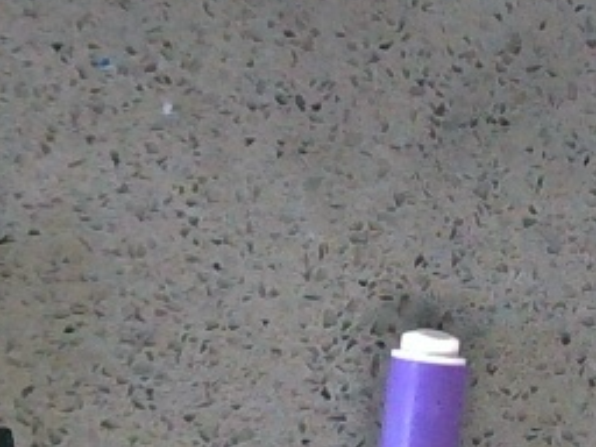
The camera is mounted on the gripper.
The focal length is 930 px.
How far back from the lens is pixel <550, 396>? I need it in millimeters. -> It's about 191 mm away.
How far back from the lens is pixel <226, 68>? I need it in millimeters. -> It's about 199 mm away.
How far back from the lens is pixel <250, 112>? I need it in millimeters. -> It's about 198 mm away.
How far back from the lens is pixel <378, 220>? I need it in millimeters. -> It's about 195 mm away.
How far back from the lens is pixel <375, 15>? I need it in millimeters. -> It's about 200 mm away.
How far back from the lens is pixel <413, 8>? I need it in millimeters. -> It's about 200 mm away.
